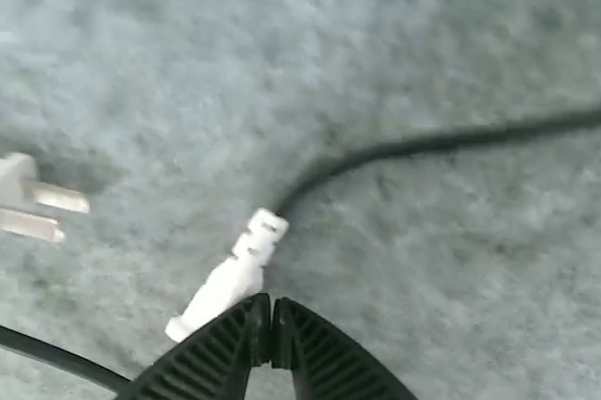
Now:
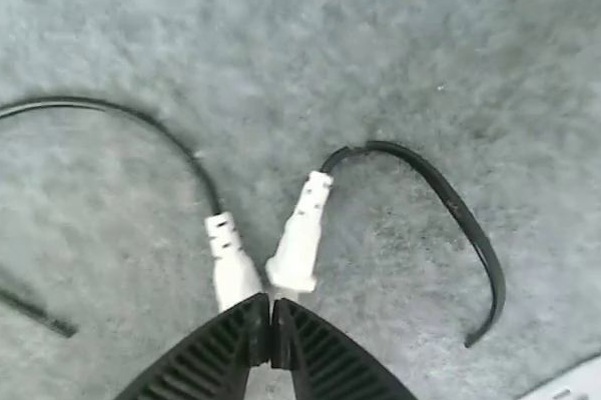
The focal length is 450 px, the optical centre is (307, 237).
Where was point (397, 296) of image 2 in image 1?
[580, 370]
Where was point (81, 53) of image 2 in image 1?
[207, 87]
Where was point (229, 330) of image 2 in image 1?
on the gripper
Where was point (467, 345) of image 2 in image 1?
out of view
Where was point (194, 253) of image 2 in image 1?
hidden
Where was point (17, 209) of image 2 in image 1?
[119, 278]
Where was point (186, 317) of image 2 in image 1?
hidden
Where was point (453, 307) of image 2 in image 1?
out of view
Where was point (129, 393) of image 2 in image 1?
on the gripper
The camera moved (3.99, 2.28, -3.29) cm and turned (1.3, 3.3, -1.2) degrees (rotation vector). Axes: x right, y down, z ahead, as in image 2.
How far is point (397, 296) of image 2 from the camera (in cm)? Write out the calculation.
Match in image 1: (580, 370)
Lens distortion: small
Without the rotation = (580, 370) rotated by (-1.3, -3.3, 1.2) degrees = (545, 382)
Parallax in x = 545 - 397 = 148 px
Pixels from centre = 545 - 307 = 238 px
Depth = (focal length · move right - pixels from centre · move ahead) / parallax = (450 · 3.99 - 238 · (-3.29)) / 148 = (1795.5 - (-783.02)) / 148 = 2578.52 / 148 = 17.4 cm
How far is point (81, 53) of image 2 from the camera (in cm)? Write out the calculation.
Match in image 1: (207, 87)
Lens distortion: small
Without the rotation = (207, 87) rotated by (-1.3, -3.3, 1.2) degrees = (183, 94)
Parallax in x = 183 - 81 = 102 px
Pixels from centre = 183 - 307 = -124 px
Depth = (focal length · move right - pixels from centre · move ahead) / parallax = (450 · 3.99 - (-124) · (-3.29)) / 102 = (1795.5 - 407.96) / 102 = 1387.54 / 102 = 13.6 cm
